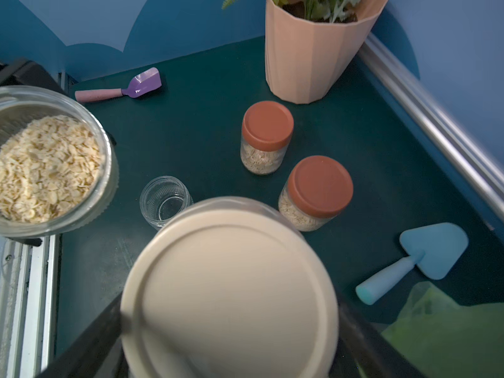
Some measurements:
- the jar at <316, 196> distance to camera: 0.284 meters
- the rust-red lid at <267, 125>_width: 0.079 meters
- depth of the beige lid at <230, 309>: 0.080 meters
